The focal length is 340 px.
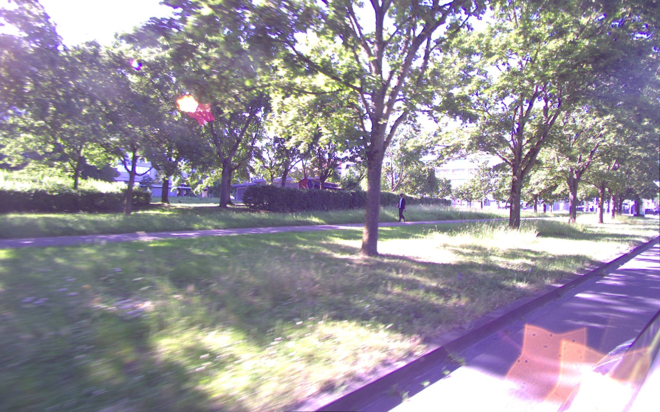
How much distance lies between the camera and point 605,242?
11.6 m

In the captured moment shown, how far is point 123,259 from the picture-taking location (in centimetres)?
600

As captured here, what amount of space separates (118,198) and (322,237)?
64.8ft

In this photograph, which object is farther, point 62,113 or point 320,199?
point 320,199

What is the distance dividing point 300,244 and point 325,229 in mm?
3662

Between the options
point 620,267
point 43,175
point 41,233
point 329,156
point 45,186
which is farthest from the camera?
point 329,156

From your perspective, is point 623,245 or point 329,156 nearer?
point 623,245

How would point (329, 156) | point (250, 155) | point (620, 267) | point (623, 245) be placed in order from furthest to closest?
1. point (329, 156)
2. point (250, 155)
3. point (623, 245)
4. point (620, 267)

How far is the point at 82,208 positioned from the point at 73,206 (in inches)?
22.0

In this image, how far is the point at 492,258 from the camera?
7.99 metres

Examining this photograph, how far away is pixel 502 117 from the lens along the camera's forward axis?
12.0 meters

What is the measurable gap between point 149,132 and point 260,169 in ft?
88.1

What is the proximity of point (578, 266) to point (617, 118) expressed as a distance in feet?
51.1

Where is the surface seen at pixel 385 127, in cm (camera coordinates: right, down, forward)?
(138, -165, 792)

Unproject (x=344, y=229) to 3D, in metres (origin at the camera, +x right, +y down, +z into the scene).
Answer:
(0.76, 1.06, 13.69)

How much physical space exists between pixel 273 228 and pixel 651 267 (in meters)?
11.6

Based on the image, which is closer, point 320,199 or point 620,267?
point 620,267

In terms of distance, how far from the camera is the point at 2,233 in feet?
31.7

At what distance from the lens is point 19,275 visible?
16.3 feet

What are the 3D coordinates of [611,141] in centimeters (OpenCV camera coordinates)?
(1667, -340, 1994)

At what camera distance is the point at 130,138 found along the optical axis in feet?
54.4

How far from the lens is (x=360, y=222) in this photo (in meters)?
18.8

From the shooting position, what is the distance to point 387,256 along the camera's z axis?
26.1ft
